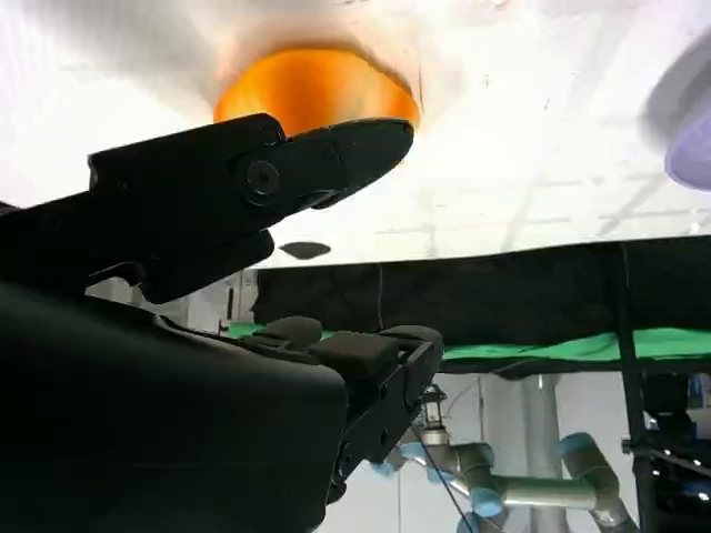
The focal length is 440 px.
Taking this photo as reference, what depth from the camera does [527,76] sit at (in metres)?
0.213

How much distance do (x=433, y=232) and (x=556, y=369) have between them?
0.951 m

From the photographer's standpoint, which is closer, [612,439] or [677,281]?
[677,281]

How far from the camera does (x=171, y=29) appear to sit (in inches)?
7.14

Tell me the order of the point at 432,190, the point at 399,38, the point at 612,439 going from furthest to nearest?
the point at 612,439
the point at 432,190
the point at 399,38

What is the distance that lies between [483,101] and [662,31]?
80 mm

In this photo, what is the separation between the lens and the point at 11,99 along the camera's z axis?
22.7 centimetres

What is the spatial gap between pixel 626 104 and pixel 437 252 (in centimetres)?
31.3

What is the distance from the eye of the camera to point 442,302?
2.866 ft

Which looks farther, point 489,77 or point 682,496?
point 682,496

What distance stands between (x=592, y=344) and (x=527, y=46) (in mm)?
777

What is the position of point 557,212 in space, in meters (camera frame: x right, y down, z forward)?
(0.187, -0.054, 0.403)

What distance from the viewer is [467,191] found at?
13.97 inches

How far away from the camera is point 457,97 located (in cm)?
23.0

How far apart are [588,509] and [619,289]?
2.904 ft

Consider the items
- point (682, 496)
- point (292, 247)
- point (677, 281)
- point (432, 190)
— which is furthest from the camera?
point (682, 496)

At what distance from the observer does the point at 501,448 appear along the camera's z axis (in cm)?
165.3

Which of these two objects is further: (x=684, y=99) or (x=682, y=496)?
(x=682, y=496)

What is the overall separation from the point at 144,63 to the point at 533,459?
1.767 m

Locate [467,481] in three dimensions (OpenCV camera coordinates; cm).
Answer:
(32.1, 61.2, 125.1)

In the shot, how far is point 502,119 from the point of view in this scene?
0.823 ft

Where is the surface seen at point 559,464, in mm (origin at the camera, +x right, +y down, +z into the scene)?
(736, 707, 1563)

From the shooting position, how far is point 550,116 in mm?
248
